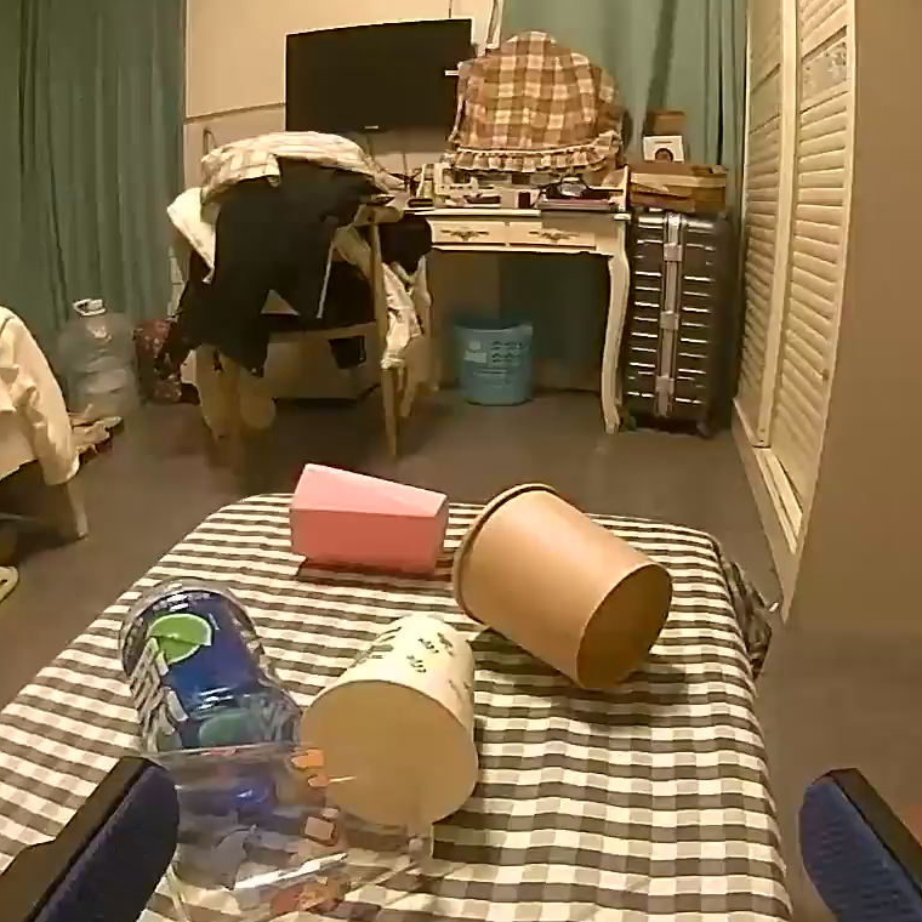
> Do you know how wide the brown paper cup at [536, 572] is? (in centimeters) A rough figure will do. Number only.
7
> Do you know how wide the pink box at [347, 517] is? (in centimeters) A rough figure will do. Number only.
6
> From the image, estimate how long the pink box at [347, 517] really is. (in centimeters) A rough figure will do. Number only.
10
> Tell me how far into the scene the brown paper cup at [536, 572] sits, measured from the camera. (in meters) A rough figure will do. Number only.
0.36
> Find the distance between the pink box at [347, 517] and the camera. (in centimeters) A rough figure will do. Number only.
47
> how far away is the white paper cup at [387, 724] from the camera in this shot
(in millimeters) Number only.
275
